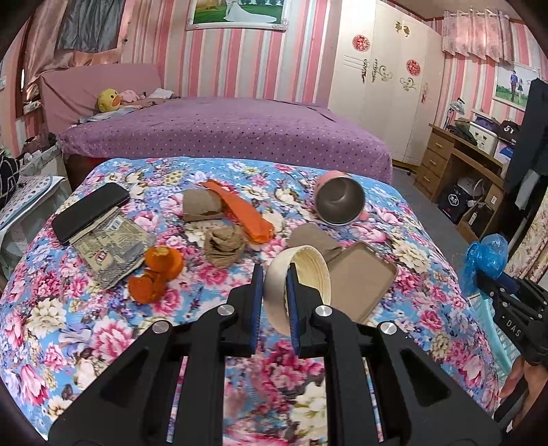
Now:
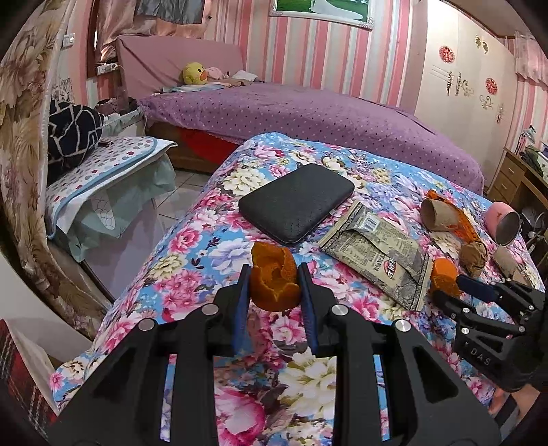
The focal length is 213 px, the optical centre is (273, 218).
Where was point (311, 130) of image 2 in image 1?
[191, 141]
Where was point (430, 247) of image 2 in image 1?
[172, 238]
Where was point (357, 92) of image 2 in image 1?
[271, 94]
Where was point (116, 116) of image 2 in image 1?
[38, 153]
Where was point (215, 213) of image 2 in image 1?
[44, 230]
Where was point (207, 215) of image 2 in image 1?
[41, 232]
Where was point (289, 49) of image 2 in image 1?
[204, 61]
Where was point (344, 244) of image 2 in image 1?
[82, 241]
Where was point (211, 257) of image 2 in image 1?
[33, 255]
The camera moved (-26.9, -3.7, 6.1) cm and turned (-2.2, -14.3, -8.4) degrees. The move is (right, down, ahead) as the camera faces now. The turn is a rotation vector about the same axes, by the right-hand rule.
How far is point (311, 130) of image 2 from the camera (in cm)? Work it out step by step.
In image 1: (191, 141)
Lens distortion: too large to triangulate
Estimated depth: about 88.1 cm
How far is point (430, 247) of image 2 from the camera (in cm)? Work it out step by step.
In image 1: (172, 238)
Lens distortion: too large to triangulate
Estimated depth: about 21.7 cm
